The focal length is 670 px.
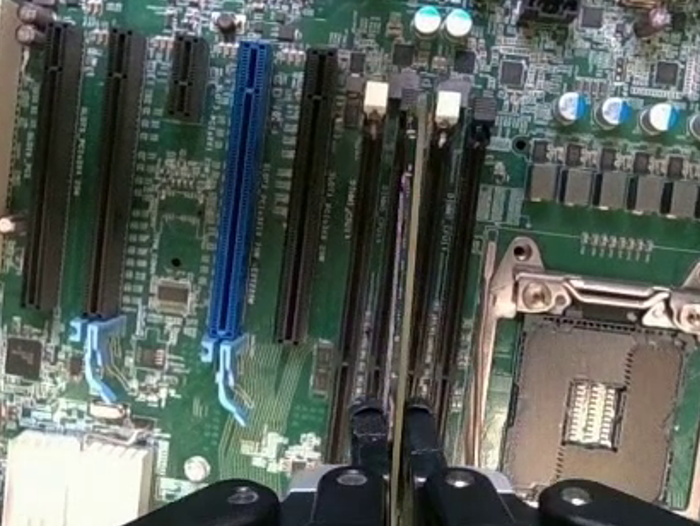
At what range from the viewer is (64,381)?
21.8cm

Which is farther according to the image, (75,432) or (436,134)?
(75,432)

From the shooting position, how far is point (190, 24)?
0.676 feet

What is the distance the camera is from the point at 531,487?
0.691 feet

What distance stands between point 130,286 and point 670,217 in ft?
0.554

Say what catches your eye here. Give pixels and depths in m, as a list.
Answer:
- CPU socket (595,391): 0.208 m

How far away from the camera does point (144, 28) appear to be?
8.14 inches

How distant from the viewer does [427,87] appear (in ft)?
0.670

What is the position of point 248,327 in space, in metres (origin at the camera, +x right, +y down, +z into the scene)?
(-0.032, 0.020, 0.213)

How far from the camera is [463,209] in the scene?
0.204m

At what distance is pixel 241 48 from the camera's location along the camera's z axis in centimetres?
19.6

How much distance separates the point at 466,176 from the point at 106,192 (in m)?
0.110

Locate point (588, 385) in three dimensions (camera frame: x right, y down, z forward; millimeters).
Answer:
(73, 37, 208)

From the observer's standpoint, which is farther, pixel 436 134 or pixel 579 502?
pixel 436 134

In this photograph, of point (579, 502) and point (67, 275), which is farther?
point (67, 275)

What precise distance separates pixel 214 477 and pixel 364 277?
81 millimetres

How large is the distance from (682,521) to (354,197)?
13.2 centimetres

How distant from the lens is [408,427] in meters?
0.146
